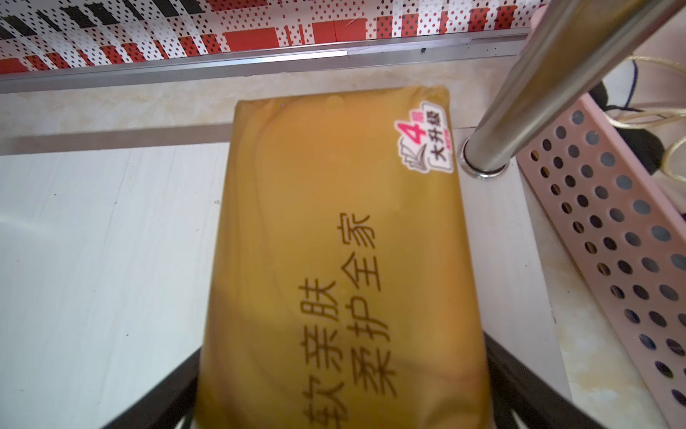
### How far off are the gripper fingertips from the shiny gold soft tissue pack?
51 millimeters

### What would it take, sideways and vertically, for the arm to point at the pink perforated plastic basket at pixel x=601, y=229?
Right 171 millimeters, up 5 millimeters

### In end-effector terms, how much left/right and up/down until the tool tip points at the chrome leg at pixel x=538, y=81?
Right 75 millimeters, up 88 millimeters

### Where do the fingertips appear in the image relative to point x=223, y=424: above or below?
Above

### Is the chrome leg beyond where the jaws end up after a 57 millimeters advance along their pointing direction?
No

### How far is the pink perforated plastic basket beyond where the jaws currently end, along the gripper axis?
78 millimeters

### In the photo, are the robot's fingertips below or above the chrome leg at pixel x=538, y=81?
Below

